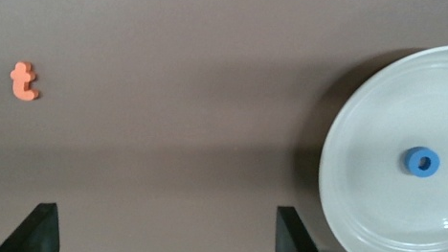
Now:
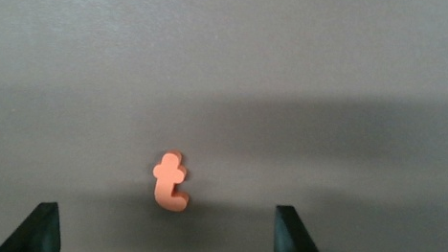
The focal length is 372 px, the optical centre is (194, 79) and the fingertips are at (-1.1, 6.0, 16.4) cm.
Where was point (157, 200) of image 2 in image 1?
[14, 93]
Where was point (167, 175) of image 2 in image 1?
[20, 77]
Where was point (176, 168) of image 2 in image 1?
[25, 72]
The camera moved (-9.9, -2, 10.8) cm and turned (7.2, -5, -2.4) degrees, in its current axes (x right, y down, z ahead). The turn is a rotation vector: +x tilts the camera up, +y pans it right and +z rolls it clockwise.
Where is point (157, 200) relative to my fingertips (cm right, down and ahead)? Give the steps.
In image 1: (14, 93)
Lens distortion: small
Without the rotation = (14, 93) rotated by (-7.2, 5, 2.4) degrees = (49, 132)
Disparity in x = 49 - 157 = -108 px
Pixels from centre = 49 - 194 = -145 px
Depth = (focal length × move right - pixels from centre × move ahead) / disparity = (372 × (-9.9) - (-145) × 10.8) / (-108) = (-3682.8 - (-1566)) / (-108) = -2116.8 / (-108) = 19.6 cm
Right of the camera = (x - centre x) × depth / focal length = (157 - 194) × 19.6 / 372 = -1.9 cm
Down from the camera = (y - centre y) × depth / focal length = (200 - 79) × 19.6 / 372 = 6.4 cm
From the fingertips = (right, down, depth) - fingertips = (-1.9, 6.4, 19.6) - (-1.1, 6.0, 16.4) = (-0.8, 0.4, 3.2) cm
Between the fingers? no
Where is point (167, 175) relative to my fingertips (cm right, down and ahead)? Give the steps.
In image 1: (20, 77)
Lens distortion: small
Without the rotation = (20, 77) rotated by (-7.2, 5, 2.4) degrees = (57, 117)
Disparity in x = 57 - 167 = -110 px
Pixels from centre = 57 - 194 = -137 px
Depth = (focal length × move right - pixels from centre × move ahead) / disparity = (372 × (-9.9) - (-137) × 10.8) / (-110) = (-3682.8 - (-1479.6)) / (-110) = -2203.2 / (-110) = 20.0 cm
Right of the camera = (x - centre x) × depth / focal length = (167 - 194) × 20.0 / 372 = -1.5 cm
Down from the camera = (y - centre y) × depth / focal length = (175 - 79) × 20.0 / 372 = 5.2 cm
From the fingertips = (right, down, depth) - fingertips = (-1.5, 5.2, 20.0) - (-1.1, 6.0, 16.4) = (-0.4, -0.8, 3.6) cm
Between the fingers? no
